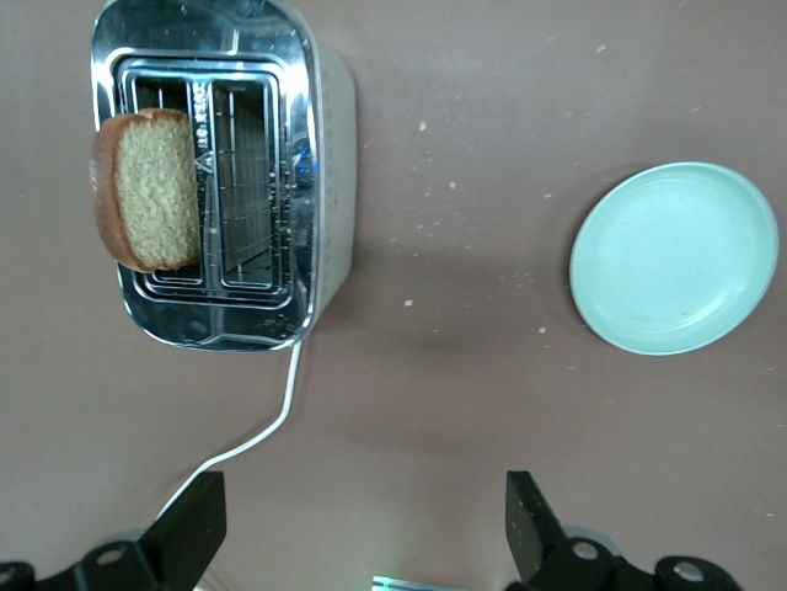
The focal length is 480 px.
Prompt: Need depth of the crusty bread slice seen at (x=143, y=179) from the camera. Answer in centimetres. A rough figure will do.
Response: 30 centimetres

Prompt: How far left or right of the fingertips is the crusty bread slice seen at (x=143, y=179)? Answer in centimetres. A rough figure will do.
Response: left: 15 centimetres

